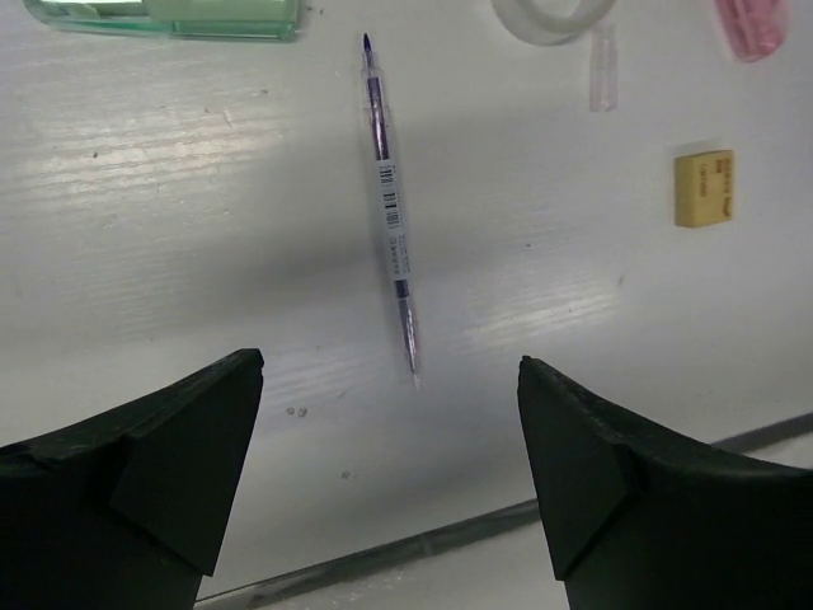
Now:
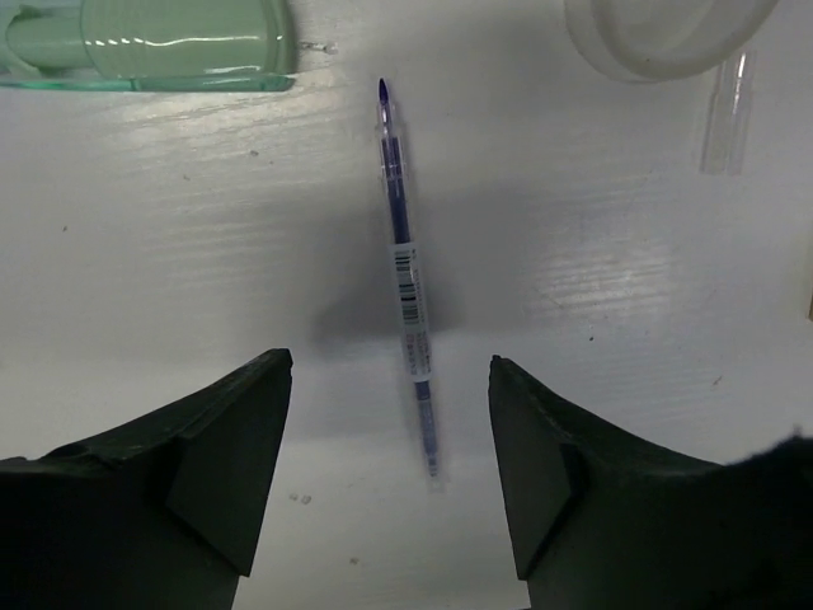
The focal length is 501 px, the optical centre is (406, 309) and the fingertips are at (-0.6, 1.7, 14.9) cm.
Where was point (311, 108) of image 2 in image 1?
[311, 58]
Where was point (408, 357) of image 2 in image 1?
[391, 259]
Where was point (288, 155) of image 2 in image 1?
[292, 94]
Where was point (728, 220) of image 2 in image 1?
[612, 148]
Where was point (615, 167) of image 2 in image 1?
[531, 107]
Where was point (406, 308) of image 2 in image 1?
[389, 214]
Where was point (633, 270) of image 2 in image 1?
[550, 188]
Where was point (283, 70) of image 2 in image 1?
[295, 21]
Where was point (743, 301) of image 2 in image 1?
[631, 212]
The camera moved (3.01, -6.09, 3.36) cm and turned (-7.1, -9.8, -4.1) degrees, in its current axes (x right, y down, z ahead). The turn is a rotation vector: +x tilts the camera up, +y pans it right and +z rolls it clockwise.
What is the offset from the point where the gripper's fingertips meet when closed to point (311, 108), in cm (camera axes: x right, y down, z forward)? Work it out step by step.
Match in image 1: (311, 58)
Lens distortion: small
With the camera's turn undone = (311, 58) rotated by (7.1, 9.8, 4.1) degrees = (416, -24)
Disparity in y = -24 - 108 = -132 px
Pixels from centre = -24 - 309 = -333 px
Depth = (focal length * move down - pixels from centre * move ahead) / disparity = (501 * (-6.09) - (-333) * 3.36) / (-132) = (-3051.09 - (-1118.88)) / (-132) = -1932.21 / (-132) = 14.6 cm
Right of the camera = (x - centre x) * depth / focal length = (311 - 406) * 14.6 / 501 = -2.8 cm
Down from the camera = (y - centre y) * depth / focal length = (108 - 309) * 14.6 / 501 = -5.9 cm
Offset = (right, down, depth) - fingertips = (-2.8, -5.9, 14.6) - (-0.6, 1.7, 14.9) = (-2.2, -7.6, -0.3) cm
Between the fingers? no
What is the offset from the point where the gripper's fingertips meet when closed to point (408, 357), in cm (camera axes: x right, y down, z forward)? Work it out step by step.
Match in image 1: (391, 259)
Lens distortion: small
With the camera's turn undone = (391, 259) rotated by (7.1, 9.8, 4.1) degrees = (484, 196)
Disparity in y = 196 - 357 = -161 px
Pixels from centre = 196 - 309 = -113 px
Depth = (focal length * move down - pixels from centre * move ahead) / disparity = (501 * (-6.09) - (-113) * 3.36) / (-161) = (-3051.09 - (-379.68)) / (-161) = -2671.41 / (-161) = 16.6 cm
Right of the camera = (x - centre x) * depth / focal length = (408 - 406) * 16.6 / 501 = 0.1 cm
Down from the camera = (y - centre y) * depth / focal length = (357 - 309) * 16.6 / 501 = 1.6 cm
Offset = (right, down, depth) - fingertips = (0.1, 1.6, 16.6) - (-0.6, 1.7, 14.9) = (0.7, -0.1, 1.7) cm
Between the fingers? maybe
